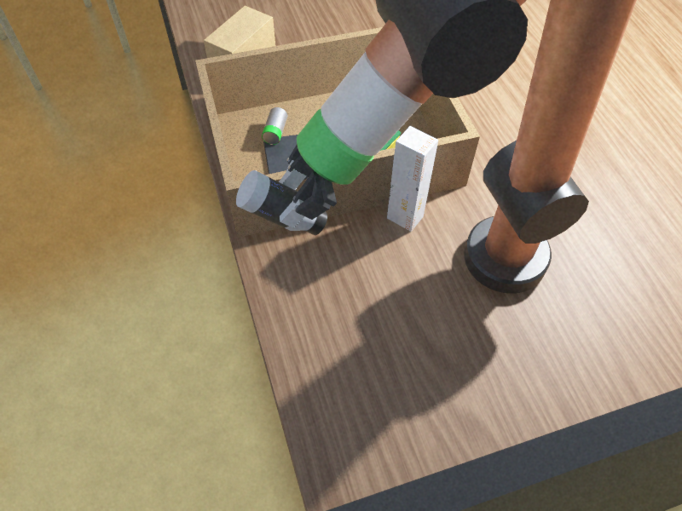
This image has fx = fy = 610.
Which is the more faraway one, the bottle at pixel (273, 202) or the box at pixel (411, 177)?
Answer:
the box
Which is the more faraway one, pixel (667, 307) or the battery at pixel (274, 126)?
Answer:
the battery at pixel (274, 126)
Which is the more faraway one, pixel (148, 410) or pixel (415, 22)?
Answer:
pixel (148, 410)
